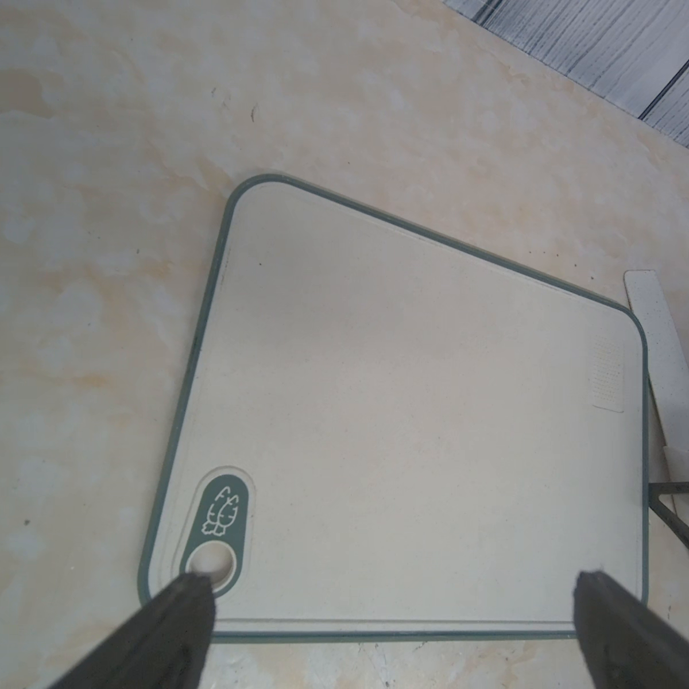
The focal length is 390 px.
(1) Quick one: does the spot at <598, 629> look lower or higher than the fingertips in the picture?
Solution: Lower
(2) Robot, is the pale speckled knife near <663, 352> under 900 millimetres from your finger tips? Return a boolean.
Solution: True
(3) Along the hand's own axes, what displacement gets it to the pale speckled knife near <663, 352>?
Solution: 310 millimetres right, then 98 millimetres down, then 302 millimetres forward
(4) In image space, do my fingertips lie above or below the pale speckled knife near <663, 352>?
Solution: Below
